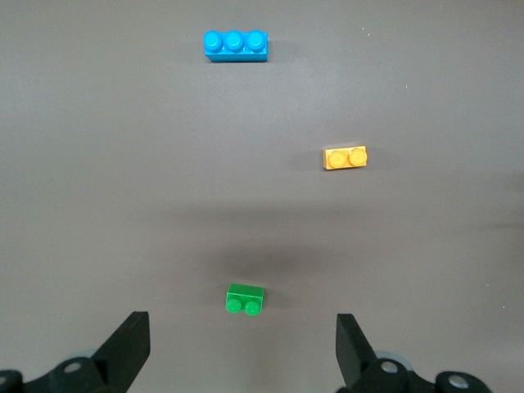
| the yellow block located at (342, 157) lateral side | right |
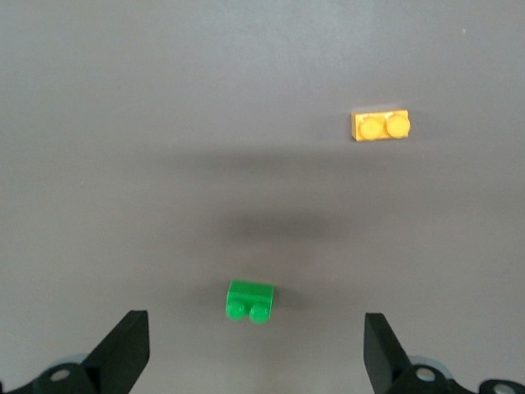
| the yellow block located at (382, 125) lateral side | right |
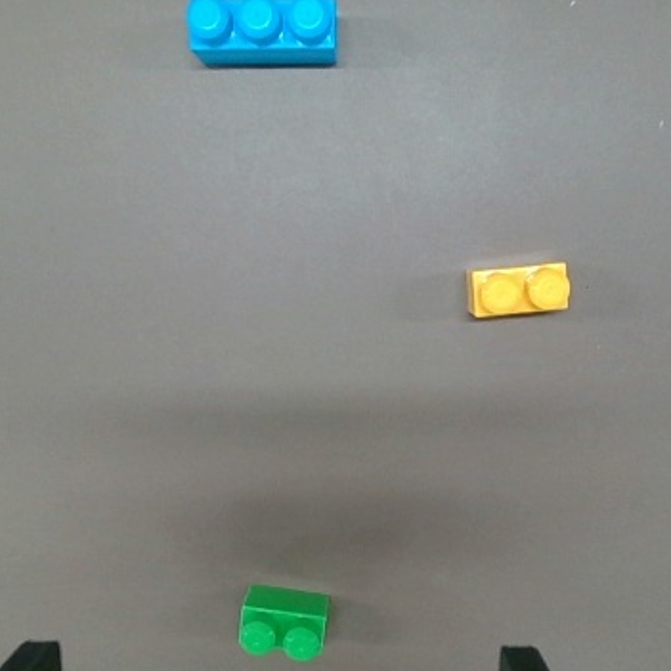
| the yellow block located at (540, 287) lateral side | right |
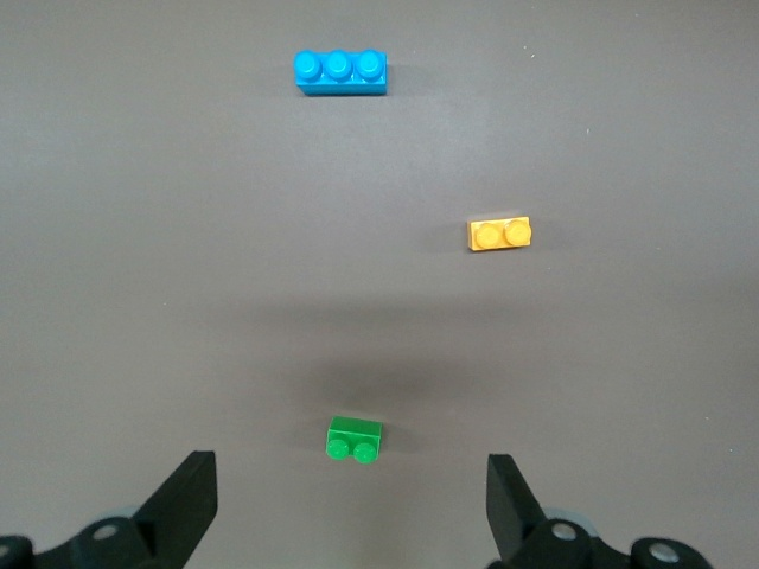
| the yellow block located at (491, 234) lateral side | right |
